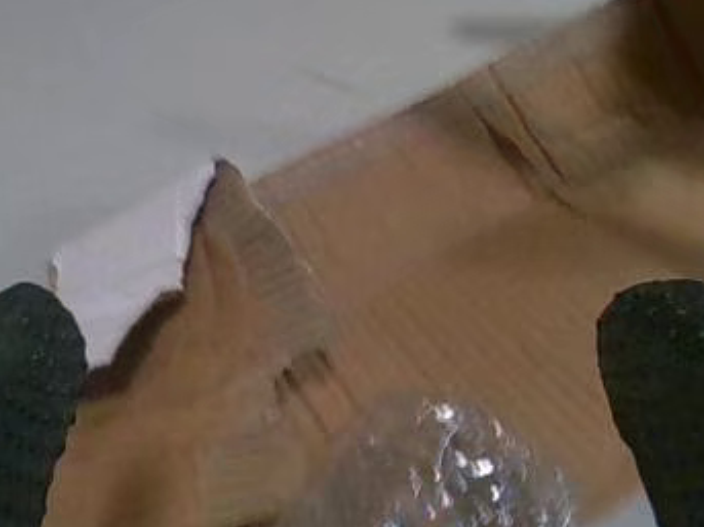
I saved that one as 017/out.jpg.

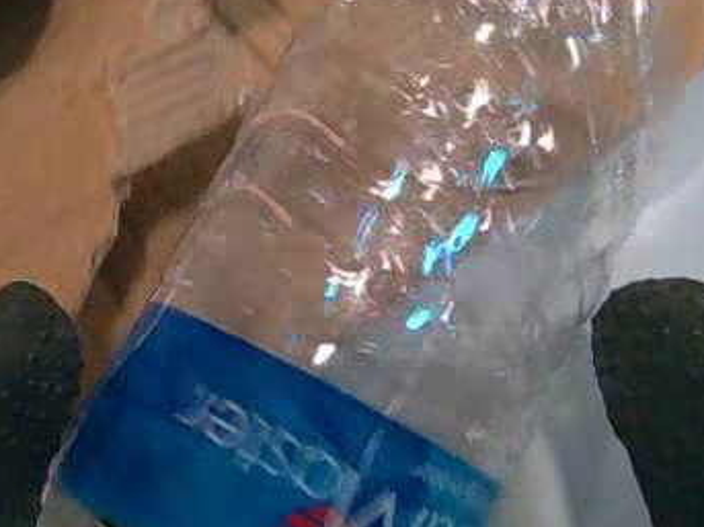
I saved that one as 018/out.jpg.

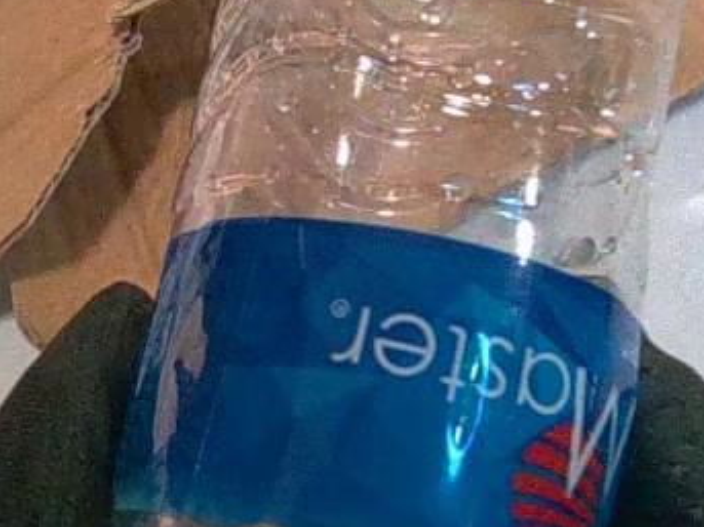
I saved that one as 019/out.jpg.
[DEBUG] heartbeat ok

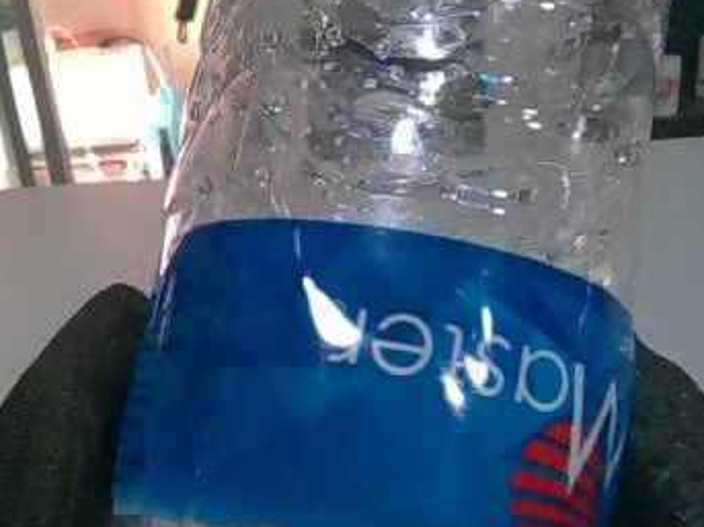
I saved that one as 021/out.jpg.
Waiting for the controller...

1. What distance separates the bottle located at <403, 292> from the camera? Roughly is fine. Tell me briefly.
I'd estimate 7 centimetres.
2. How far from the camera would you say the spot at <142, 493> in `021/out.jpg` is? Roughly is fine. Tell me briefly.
Estimated at 7 centimetres.
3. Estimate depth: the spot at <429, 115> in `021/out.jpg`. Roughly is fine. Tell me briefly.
Somewhere near 8 centimetres.
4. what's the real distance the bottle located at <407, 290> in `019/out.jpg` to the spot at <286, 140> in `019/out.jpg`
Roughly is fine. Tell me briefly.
They're about 2 centimetres apart.
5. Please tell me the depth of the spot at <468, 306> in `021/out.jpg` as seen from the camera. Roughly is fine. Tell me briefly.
Somewhere near 7 centimetres.
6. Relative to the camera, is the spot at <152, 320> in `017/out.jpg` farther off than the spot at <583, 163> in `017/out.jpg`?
No.
